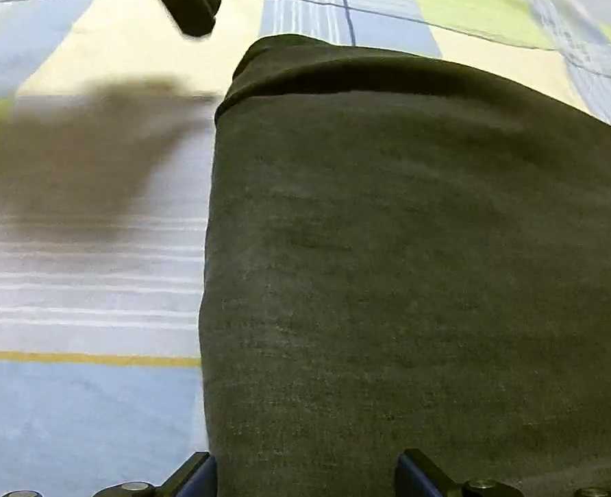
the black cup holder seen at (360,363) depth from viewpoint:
not in this picture
can see the dark grey garment:
1
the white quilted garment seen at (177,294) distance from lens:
can't see any white quilted garment
